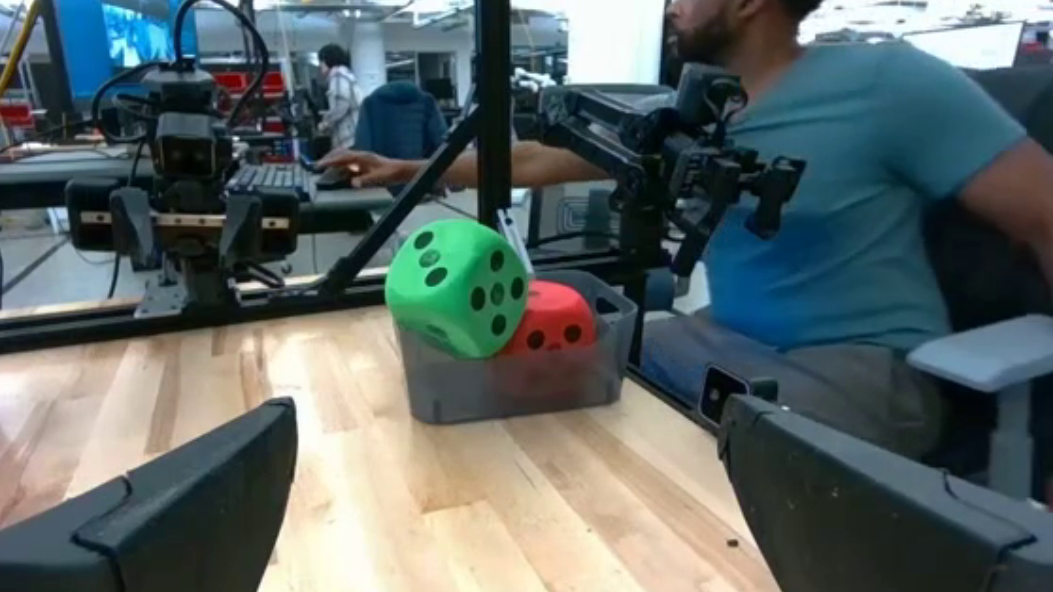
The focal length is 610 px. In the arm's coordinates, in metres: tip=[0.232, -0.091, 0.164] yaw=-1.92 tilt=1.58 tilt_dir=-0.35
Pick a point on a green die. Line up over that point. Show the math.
Green die: pixel (455, 279)
Spot straight below the gripper: below the image
Error right in the image ~ -0.017 m
Error up in the image ~ 0.306 m
Image right, in the arm's axes = (cos(yaw), sin(yaw)) = (cos(-1.92), sin(-1.92)) = (-0.342, -0.940)
Image up, in the arm's axes = (-sin(yaw), cos(yaw)) = (0.940, -0.342)
Move = error right * image right + error up * image up = -0.017 * (-0.342, -0.940) + 0.306 * (0.940, -0.342) = (0.293, -0.089) m
Target = tip + move = (0.232, -0.091) + (0.293, -0.089) = (0.525, -0.180) m
Length of the move = sqrt(0.293**2 + (-0.089)**2) = 0.306 m
Already lined up (within 0.02 m)? 0.306 >= 0.02, so no
